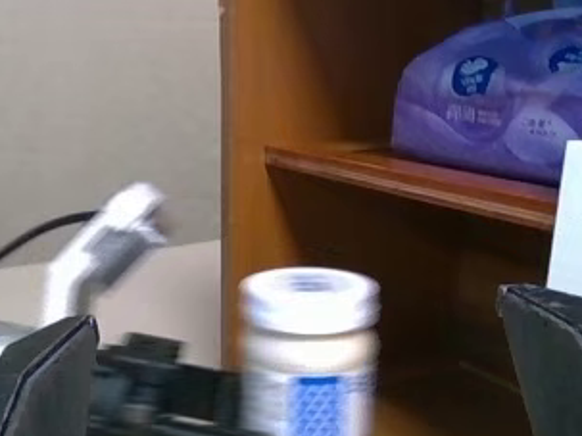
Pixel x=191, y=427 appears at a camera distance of 31 centimeters.
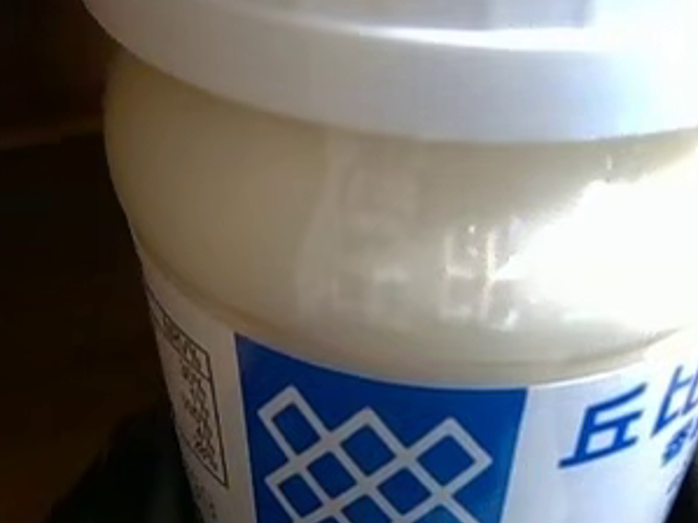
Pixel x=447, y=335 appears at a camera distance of 6 centimeters.
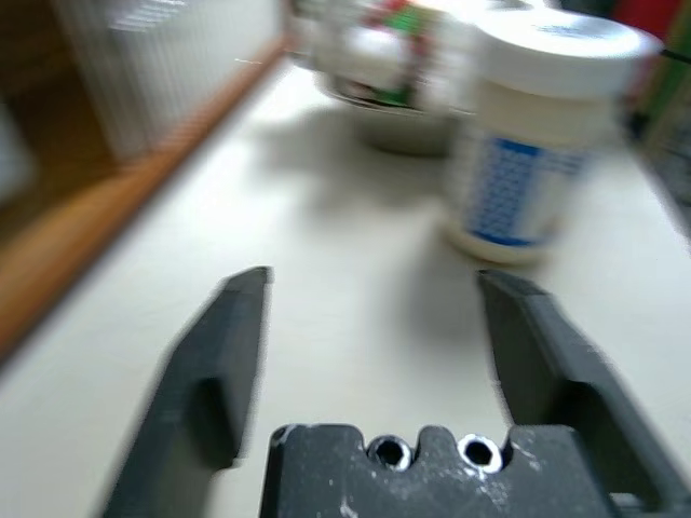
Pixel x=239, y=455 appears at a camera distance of 8 centimeters.
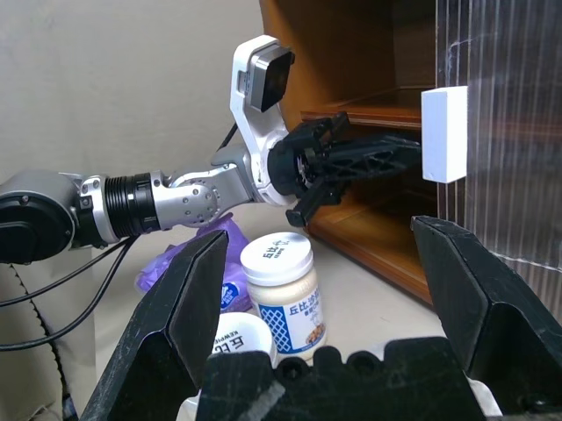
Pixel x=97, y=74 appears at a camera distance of 77 centimeters.
